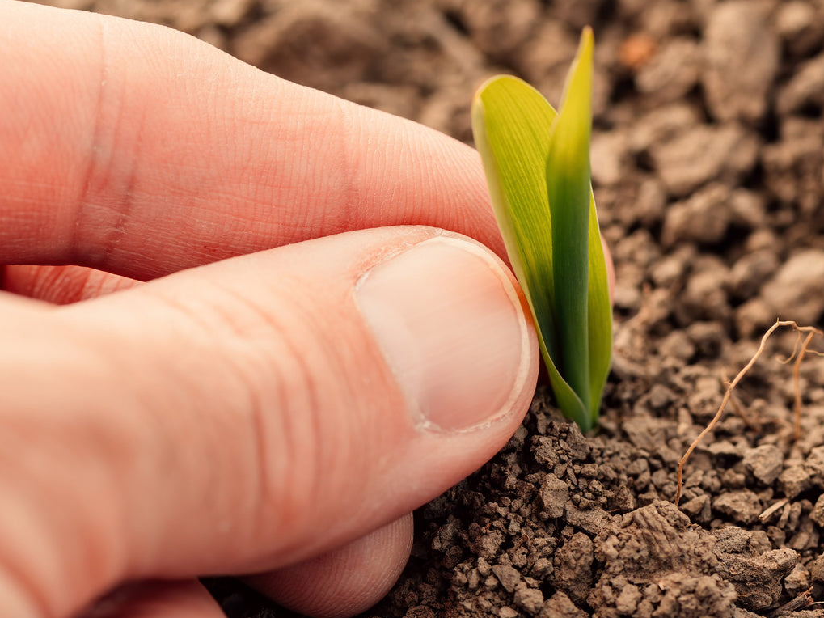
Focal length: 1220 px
From end to end, how long is the leaf blade located at (574, 222)? -> Tip to tip, the leaf blade located at (574, 222) measures about 3.3 centimetres.
